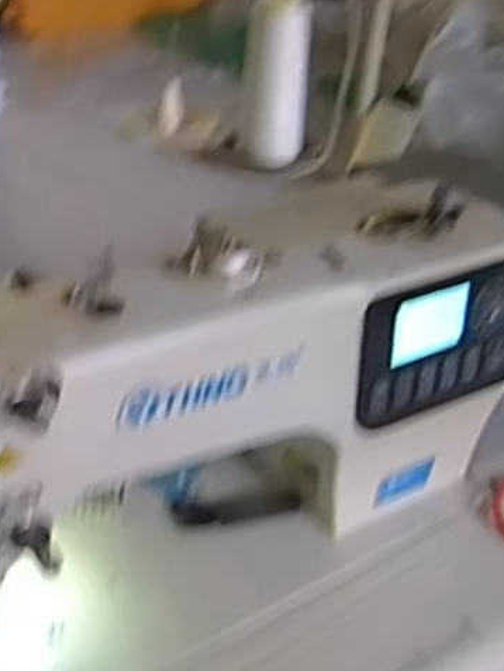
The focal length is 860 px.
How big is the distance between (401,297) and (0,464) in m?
0.27

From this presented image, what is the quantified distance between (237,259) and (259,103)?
0.52 meters

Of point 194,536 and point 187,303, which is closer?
point 187,303

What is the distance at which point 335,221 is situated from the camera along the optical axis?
0.60 meters

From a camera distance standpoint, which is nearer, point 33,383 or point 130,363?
point 33,383

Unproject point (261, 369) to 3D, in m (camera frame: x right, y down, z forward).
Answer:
(0.005, 0.020, 0.514)

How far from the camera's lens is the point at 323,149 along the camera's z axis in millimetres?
1021

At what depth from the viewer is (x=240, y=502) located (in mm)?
663

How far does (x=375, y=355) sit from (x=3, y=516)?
0.25 meters

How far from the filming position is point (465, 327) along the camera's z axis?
0.60 meters

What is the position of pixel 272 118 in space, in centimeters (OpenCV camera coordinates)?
(2.2, -24.6, 100.0)

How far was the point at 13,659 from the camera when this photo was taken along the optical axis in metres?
0.61

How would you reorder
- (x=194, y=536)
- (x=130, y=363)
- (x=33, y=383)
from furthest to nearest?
1. (x=194, y=536)
2. (x=130, y=363)
3. (x=33, y=383)

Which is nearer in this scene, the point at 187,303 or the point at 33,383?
the point at 33,383

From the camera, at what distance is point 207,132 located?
1.05 m

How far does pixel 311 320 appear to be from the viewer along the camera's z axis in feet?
1.71

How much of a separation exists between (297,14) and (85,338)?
1.926 ft

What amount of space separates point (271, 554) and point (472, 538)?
0.16 metres

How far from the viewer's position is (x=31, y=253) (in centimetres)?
255.8

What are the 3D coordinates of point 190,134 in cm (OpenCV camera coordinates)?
(-7.5, -24.1, 105.1)

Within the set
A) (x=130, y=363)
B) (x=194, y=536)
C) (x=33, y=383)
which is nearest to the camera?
(x=33, y=383)

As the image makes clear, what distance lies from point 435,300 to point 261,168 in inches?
19.74

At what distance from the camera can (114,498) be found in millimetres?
637
